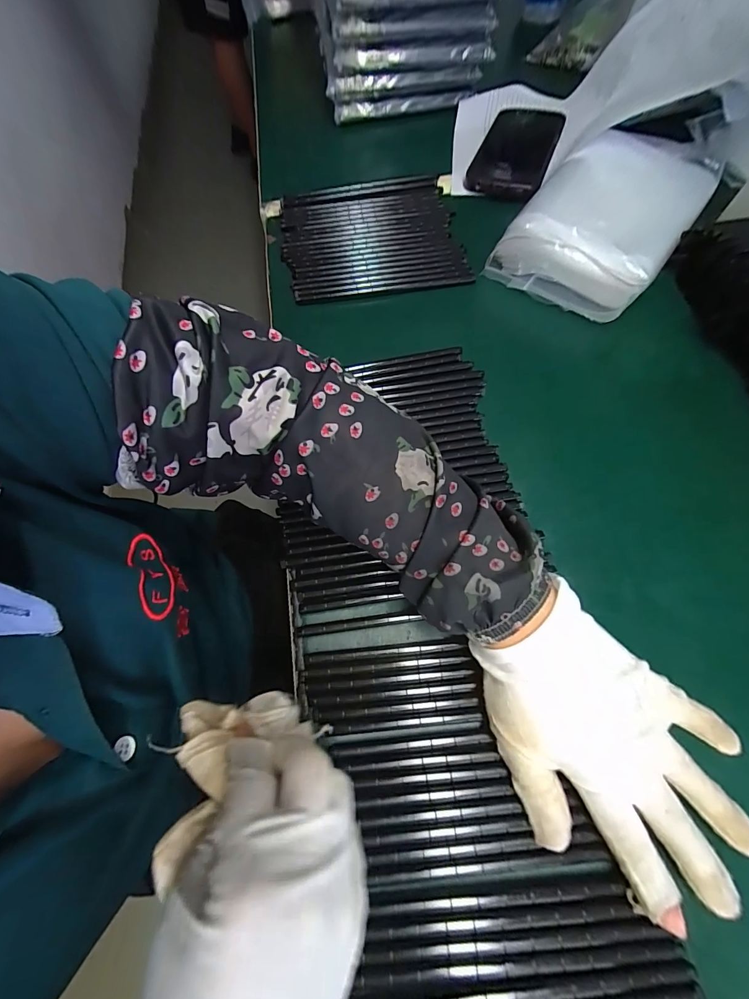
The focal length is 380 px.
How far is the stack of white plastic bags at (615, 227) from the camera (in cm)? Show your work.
Opposite edges: (661, 139), (546, 302)
Physical size ≈ 19.5 cm
Size in pixels = √((661 - 546)² + (302 - 139)²) = 199 px
Distance = focal length · physical size / size in pixels = 380 · 19.5 / 199 = 37.2 cm
